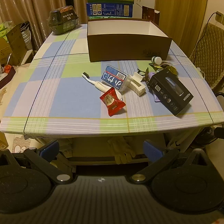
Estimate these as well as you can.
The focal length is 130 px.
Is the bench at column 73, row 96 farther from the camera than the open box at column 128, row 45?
No
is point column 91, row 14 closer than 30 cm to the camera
No
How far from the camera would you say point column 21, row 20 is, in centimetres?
97.5 cm
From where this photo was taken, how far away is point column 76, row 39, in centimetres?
56.8 cm
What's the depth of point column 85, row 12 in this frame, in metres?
1.142 m
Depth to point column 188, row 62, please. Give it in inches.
19.2 in
